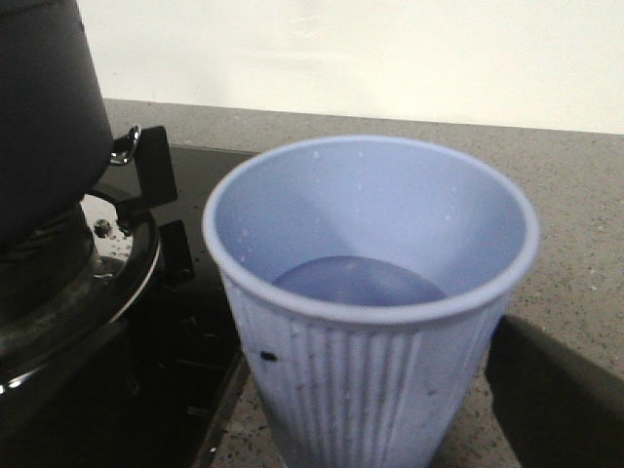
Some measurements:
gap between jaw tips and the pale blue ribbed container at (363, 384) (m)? 0.022 m
